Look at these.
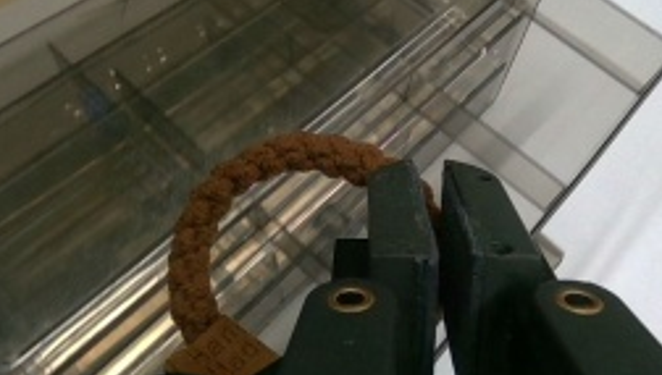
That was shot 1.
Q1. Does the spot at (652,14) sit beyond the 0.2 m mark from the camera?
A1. Yes

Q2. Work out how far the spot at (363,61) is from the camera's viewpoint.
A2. 0.180 m

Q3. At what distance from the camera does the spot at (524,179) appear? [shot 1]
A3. 0.181 m

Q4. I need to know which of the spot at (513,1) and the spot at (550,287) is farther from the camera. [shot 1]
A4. The spot at (513,1)

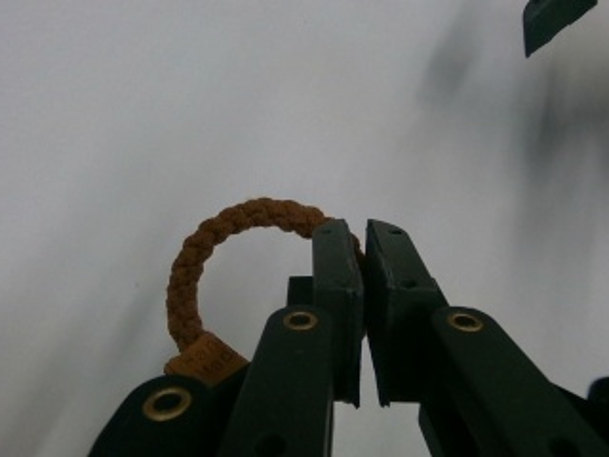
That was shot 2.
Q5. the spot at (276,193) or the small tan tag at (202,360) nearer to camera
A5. The small tan tag at (202,360)

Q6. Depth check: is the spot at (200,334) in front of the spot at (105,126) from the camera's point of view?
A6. Yes

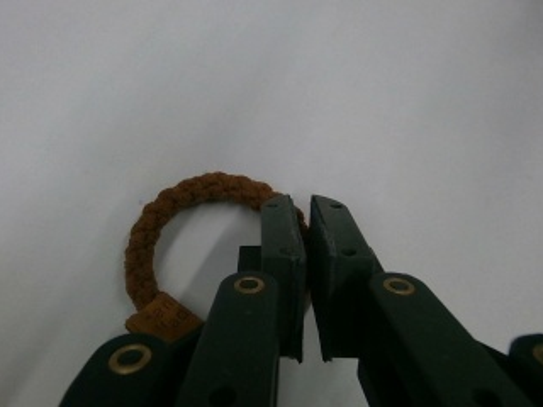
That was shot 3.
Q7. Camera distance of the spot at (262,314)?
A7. 0.063 m

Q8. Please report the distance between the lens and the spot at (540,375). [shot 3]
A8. 0.052 m

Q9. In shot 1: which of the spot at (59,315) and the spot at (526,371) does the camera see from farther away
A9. The spot at (59,315)

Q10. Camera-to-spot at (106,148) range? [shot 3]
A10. 0.132 m

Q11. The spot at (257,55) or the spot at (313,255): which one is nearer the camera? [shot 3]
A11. The spot at (313,255)

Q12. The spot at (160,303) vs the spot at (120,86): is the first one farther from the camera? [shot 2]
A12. No

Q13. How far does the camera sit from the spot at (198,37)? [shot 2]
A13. 0.248 m

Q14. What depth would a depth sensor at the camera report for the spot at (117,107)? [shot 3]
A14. 0.138 m

